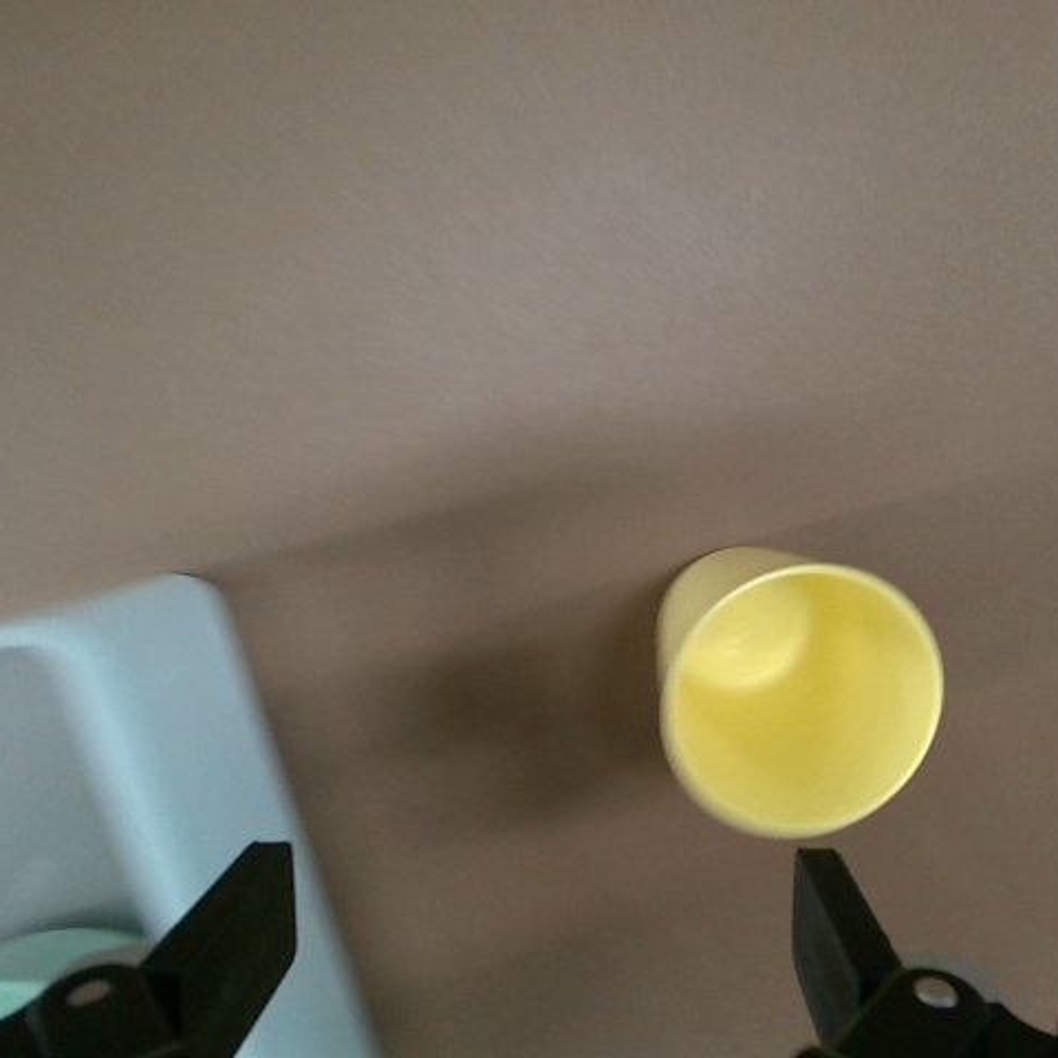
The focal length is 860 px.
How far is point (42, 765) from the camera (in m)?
0.296
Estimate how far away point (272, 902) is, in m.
0.141
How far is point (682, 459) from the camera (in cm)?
29.6
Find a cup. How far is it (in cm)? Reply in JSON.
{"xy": [799, 662], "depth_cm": 30.5}
